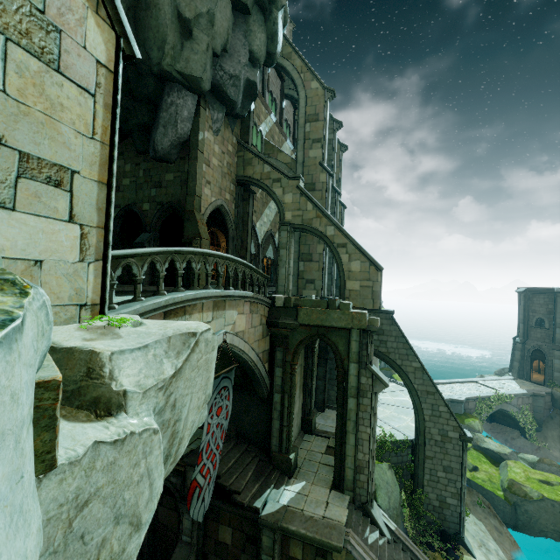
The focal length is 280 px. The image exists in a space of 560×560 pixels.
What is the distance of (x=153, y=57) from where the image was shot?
1370 centimetres

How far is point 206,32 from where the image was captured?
553 inches

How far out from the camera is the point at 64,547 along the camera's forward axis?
7.16ft

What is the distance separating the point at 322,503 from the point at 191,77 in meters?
20.3

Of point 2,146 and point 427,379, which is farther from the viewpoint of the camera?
point 427,379

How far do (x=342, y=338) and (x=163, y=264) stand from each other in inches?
322

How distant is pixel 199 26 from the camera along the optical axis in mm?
13852

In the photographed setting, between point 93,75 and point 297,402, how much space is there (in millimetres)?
15744

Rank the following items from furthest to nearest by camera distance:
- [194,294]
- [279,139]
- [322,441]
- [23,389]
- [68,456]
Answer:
1. [279,139]
2. [322,441]
3. [194,294]
4. [68,456]
5. [23,389]

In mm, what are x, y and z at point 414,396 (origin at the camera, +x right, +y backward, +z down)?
(7098, -14797, 6173)

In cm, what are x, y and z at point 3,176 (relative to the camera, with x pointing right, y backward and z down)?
(-346, -351, -130)

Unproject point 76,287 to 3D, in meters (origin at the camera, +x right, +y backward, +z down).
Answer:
(-3.20, -4.40, 0.12)

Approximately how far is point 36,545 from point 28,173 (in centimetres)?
439

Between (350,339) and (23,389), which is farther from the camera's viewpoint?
(350,339)

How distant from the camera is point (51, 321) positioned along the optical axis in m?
1.38

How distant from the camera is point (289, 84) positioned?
26.8 metres

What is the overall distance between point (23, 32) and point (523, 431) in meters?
37.8

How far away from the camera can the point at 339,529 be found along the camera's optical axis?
10094 mm

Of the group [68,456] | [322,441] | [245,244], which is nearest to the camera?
[68,456]

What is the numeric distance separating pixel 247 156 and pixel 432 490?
2185cm

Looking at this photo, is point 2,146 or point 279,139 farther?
point 279,139

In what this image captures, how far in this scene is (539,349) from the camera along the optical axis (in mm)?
28719

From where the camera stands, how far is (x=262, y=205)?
2317cm
